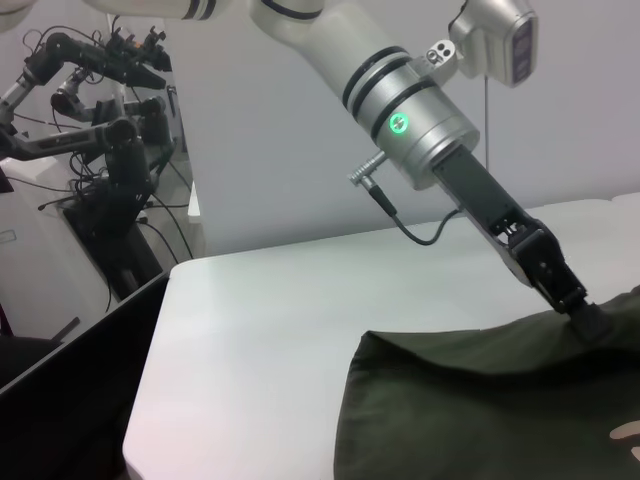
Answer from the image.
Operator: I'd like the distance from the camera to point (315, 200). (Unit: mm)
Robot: 825
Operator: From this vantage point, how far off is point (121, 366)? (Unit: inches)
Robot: 27.2
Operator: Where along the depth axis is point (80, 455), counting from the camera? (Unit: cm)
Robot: 63.8
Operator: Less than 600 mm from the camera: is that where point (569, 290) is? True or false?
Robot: True
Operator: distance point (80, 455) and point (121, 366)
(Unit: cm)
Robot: 10.0
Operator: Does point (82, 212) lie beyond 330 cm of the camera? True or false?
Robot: False
